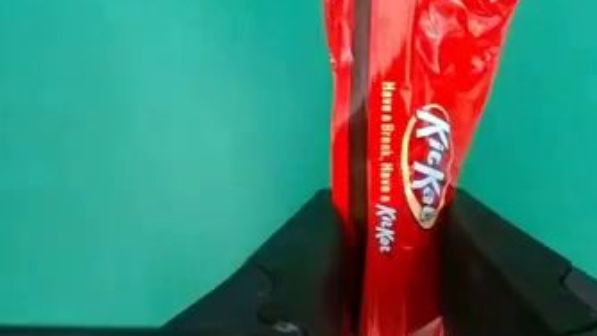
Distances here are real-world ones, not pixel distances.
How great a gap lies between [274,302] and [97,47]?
12.3cm

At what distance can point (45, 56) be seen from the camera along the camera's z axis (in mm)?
165

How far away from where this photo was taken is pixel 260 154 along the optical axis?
0.525ft

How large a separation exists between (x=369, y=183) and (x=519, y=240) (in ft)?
0.079

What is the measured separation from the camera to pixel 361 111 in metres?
0.091

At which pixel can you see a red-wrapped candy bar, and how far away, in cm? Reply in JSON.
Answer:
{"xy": [419, 111], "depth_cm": 8.9}

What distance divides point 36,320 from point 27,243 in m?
0.020

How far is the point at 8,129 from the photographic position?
0.537 ft

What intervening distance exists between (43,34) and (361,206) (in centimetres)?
11.9

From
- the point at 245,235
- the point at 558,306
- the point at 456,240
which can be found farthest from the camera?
the point at 245,235

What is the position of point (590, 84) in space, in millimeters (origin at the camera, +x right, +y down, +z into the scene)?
(82, -23, 158)

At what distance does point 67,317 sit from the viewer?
0.159 metres

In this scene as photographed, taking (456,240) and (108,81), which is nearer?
(456,240)

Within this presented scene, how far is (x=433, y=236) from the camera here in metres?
0.094

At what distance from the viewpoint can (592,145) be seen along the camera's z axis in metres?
0.157

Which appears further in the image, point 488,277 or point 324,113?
point 324,113

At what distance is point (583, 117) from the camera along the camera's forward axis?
0.157m

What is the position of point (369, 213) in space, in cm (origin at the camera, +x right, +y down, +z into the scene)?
(1.1, 0.7, 9.3)
